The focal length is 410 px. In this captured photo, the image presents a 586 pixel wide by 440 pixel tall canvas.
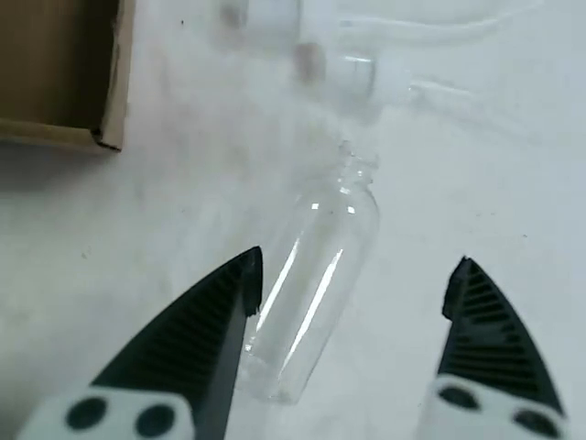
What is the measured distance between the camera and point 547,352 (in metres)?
0.25

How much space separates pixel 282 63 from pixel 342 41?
0.04m

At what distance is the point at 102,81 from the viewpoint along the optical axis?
18.7 cm

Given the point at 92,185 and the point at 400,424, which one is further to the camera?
the point at 400,424

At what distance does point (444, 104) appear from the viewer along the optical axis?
0.23m

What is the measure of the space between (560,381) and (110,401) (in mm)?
266

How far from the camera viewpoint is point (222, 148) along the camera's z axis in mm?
198

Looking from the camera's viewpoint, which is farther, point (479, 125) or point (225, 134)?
point (479, 125)

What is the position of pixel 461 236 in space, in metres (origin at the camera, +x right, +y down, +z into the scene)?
(0.088, 0.009, 0.228)

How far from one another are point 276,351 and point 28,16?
0.19 m

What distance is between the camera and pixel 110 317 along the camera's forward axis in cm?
18.8

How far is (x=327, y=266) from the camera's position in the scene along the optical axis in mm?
213

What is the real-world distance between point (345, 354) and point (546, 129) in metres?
0.17

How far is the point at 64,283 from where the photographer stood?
0.18m

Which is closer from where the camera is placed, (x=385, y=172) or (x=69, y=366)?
(x=69, y=366)

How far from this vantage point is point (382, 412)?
219 mm

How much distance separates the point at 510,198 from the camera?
0.24 metres

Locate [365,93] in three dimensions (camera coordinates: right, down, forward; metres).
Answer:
(0.034, -0.066, 0.216)

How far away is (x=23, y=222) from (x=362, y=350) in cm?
17.1

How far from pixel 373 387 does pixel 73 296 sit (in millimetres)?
153

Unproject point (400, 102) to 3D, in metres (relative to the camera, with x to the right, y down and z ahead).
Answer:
(0.053, -0.063, 0.220)
